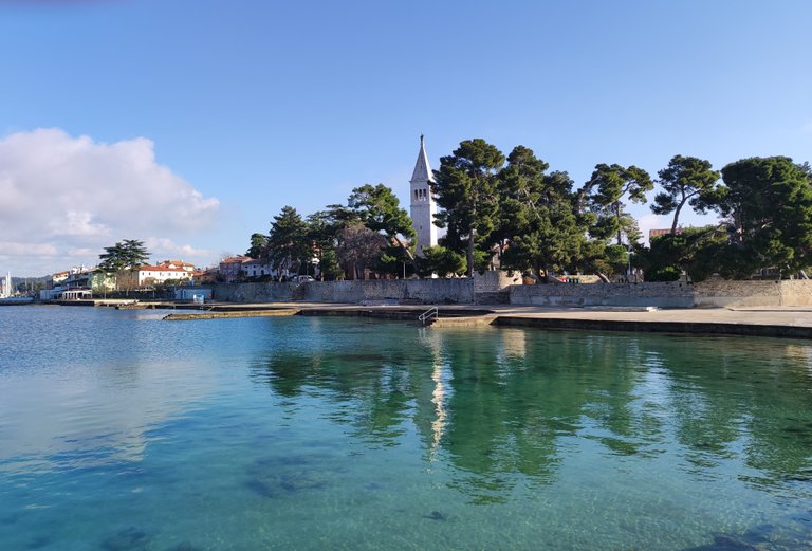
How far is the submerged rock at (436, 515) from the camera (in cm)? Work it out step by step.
Edge pixels: (423, 515), (446, 519)
True size ≈ 28.5 cm
Size in pixels = √((446 − 423)² + (519 − 515)²) = 23 px
Focal length ≈ 550 px
Distance from the camera = focal length × true size / size in pixels = 550 × 28.5 / 23 = 681.5 cm
